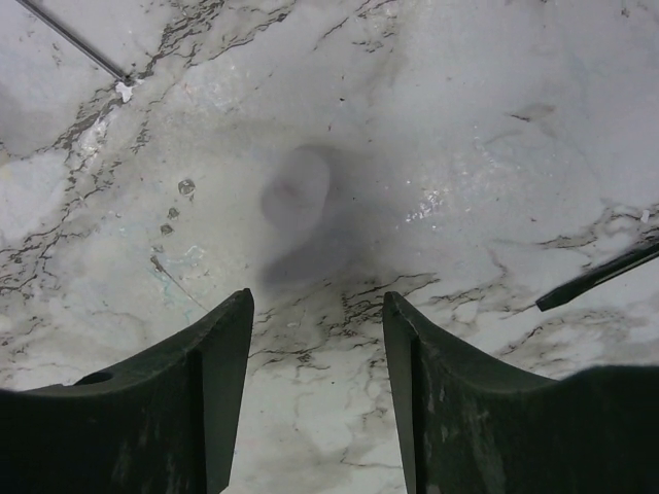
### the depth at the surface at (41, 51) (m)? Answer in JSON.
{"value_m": 0.130}

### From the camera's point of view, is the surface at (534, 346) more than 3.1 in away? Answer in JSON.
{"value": true}

